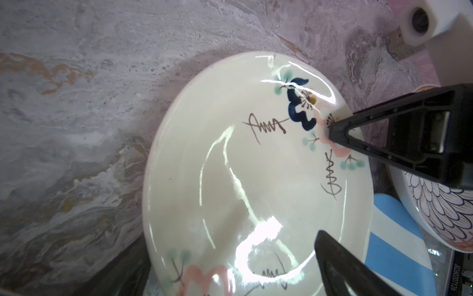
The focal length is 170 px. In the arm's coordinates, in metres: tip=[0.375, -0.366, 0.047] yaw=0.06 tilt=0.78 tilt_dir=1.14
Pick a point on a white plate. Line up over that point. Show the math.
White plate: pixel (245, 188)
Where the gripper would land: (219, 231)
Gap right in the image ≈ 0.022 m
Gap up in the image ≈ 0.026 m
Image right, in the arm's axes = (cos(yaw), sin(yaw)) = (cos(0.06), sin(0.06)) = (0.998, 0.060)
Image up, in the arm's axes = (-sin(yaw), cos(yaw)) = (-0.060, 0.998)
Move = gap right × image right + gap up × image up = 0.022 × (0.998, 0.060) + 0.026 × (-0.060, 0.998) = (0.020, 0.027) m
New position = tip + move = (0.375, -0.366) + (0.020, 0.027) = (0.395, -0.339) m
Distance to move = √(0.020² + 0.027²) = 0.034 m
Lined up before the move (within 0.02 m)? 0.034 ≥ 0.02, so no
